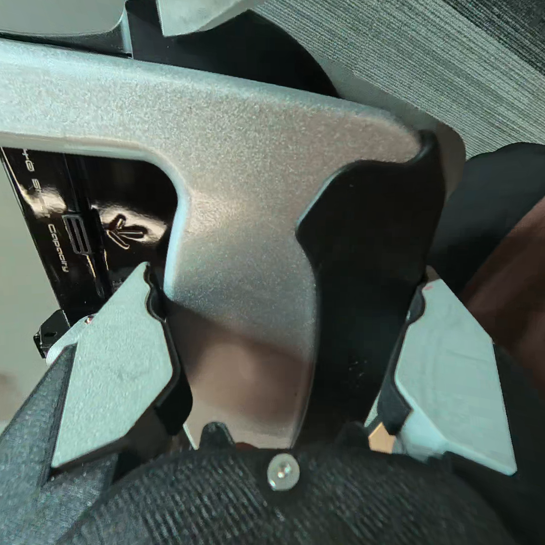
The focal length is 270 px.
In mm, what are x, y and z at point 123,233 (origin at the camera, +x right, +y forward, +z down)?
(-75, 143, -20)

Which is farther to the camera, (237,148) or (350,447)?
(237,148)

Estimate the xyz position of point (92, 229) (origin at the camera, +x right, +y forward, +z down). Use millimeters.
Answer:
(-89, 141, -21)

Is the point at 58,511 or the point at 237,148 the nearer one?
the point at 58,511

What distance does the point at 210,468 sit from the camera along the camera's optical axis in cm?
4.9

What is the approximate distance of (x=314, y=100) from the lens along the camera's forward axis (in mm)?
76

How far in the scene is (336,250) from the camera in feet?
0.300

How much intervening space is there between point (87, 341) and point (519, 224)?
316mm

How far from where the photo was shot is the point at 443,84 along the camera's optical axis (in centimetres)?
81.9

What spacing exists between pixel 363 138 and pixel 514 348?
0.219m

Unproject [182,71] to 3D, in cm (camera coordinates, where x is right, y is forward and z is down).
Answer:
(-2.3, 7.5, -5.3)

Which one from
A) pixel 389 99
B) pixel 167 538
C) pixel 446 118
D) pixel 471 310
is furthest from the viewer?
pixel 446 118

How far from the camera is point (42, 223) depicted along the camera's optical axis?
0.135 meters

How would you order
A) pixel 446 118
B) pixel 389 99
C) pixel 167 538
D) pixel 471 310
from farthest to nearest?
pixel 446 118, pixel 471 310, pixel 389 99, pixel 167 538

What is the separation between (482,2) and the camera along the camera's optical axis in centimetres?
73.6

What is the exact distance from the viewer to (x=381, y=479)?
4.6 centimetres

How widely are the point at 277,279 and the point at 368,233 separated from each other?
1.37 inches

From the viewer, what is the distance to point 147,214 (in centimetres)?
14.1

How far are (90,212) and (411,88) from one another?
1003 millimetres

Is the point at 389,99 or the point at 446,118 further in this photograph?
the point at 446,118

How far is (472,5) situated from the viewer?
29.08 inches

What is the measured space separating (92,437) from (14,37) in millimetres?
151

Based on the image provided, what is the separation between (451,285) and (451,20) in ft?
2.960
